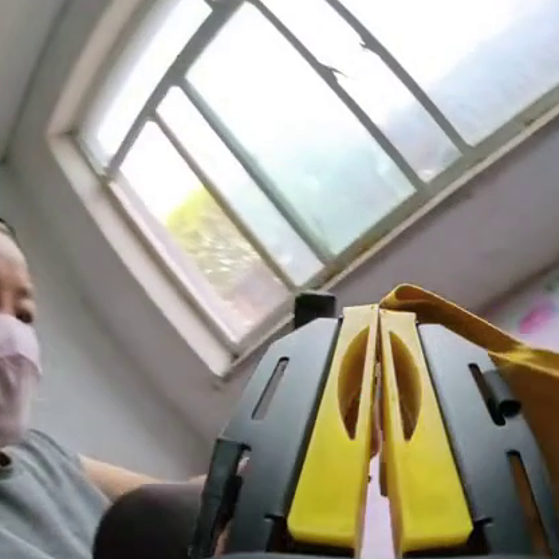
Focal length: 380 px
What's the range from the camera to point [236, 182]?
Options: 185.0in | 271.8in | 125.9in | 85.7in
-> 85.7in
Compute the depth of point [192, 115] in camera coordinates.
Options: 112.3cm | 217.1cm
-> 217.1cm
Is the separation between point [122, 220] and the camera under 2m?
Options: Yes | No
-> No
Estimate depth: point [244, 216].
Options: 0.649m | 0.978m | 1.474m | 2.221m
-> 2.221m
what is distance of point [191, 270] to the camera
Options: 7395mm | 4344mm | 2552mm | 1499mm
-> 2552mm
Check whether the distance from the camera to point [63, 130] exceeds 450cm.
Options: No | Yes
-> No
